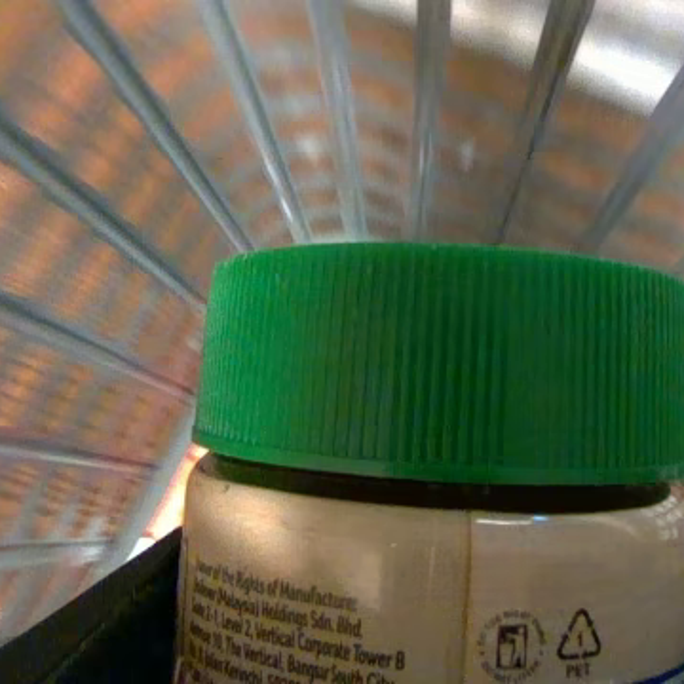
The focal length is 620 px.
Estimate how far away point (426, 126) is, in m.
0.213
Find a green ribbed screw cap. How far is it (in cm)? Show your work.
Location: (418, 361)
Opposite edges: (444, 481), (452, 246)
Size in pixels = sqrt((452 - 444)^2 + (481 - 246)^2) = 235 px
Actual size ≈ 2.4 cm
Depth = focal length * actual size / size in pixels = 620 * 2.4 / 235 = 6.3 cm
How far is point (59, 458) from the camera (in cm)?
20.8
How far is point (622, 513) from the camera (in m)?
0.067
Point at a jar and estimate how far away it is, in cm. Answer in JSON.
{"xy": [439, 512], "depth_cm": 6.2}
